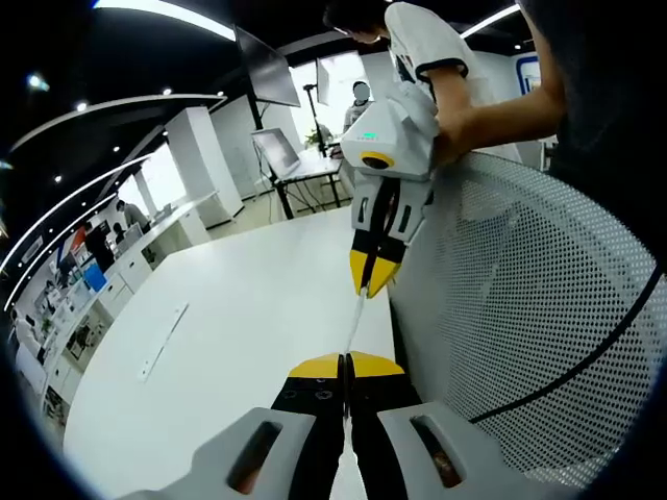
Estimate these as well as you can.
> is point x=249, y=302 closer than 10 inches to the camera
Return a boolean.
false
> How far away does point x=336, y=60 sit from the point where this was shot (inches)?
~125.7 inches
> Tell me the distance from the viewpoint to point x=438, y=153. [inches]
~8.1 inches
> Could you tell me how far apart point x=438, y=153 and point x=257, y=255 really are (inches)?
~24.8 inches
